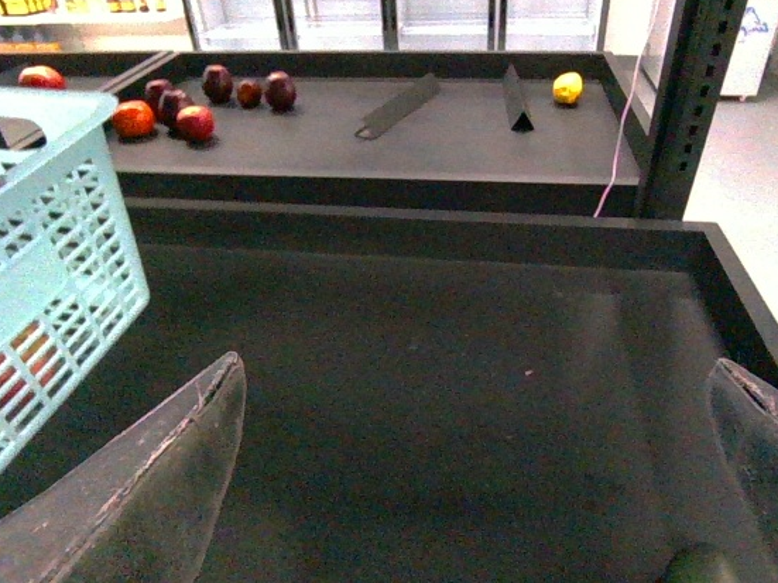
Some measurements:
Question: Which way is the basket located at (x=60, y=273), left or right of the gripper jaws? Tell me briefly.
Answer: I'd say left.

Question: How far forward until the jaws are level with the basket, in cm? Round it. Tell me briefly.
Answer: I'd say 28 centimetres.

